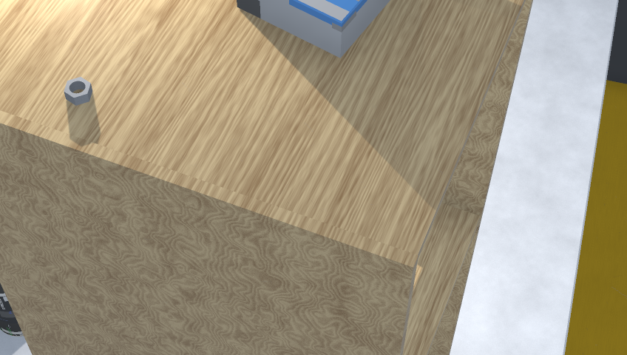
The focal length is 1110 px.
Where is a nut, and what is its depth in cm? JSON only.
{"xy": [76, 86], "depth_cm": 59.3}
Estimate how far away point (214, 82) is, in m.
0.599
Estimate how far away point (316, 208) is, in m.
0.551
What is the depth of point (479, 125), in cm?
79.1
